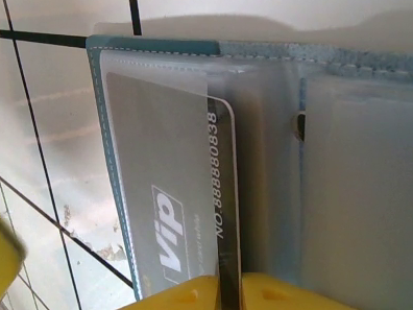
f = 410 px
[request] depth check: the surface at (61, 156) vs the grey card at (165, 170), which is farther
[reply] The surface at (61, 156)
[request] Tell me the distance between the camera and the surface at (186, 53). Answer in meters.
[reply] About 0.099 m
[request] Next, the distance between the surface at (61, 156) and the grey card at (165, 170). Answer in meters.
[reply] About 0.103 m
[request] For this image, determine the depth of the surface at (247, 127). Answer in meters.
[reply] About 0.076 m
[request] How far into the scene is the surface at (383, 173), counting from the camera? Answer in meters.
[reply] About 0.061 m
